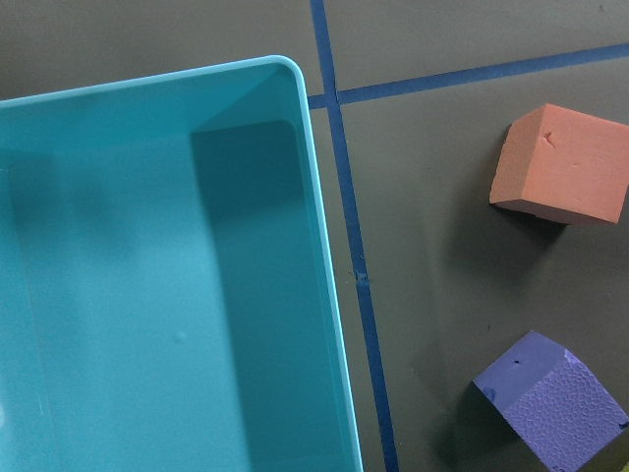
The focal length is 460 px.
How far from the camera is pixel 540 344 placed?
1.050 feet

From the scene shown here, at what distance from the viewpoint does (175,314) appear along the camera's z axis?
0.347 metres

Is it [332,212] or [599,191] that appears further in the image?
[332,212]

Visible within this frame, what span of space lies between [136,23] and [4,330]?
0.245 meters

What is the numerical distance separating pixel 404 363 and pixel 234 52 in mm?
265

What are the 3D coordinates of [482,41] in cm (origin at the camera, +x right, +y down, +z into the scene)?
(12.3, -14.5, 33.6)

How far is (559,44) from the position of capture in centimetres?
33.5

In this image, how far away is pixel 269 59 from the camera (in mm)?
237

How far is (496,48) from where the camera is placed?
336mm

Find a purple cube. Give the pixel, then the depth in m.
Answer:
(550, 397), 0.288 m

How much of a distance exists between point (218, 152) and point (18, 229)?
0.537 feet

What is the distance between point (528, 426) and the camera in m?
0.289

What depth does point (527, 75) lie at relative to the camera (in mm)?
337

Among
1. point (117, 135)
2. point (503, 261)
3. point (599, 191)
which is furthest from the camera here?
point (503, 261)

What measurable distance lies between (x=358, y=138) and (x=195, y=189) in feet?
0.419

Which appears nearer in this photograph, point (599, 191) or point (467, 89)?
point (599, 191)

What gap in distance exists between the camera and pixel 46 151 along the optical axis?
336 mm

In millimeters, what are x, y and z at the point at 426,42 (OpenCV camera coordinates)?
(82, -144, 337)
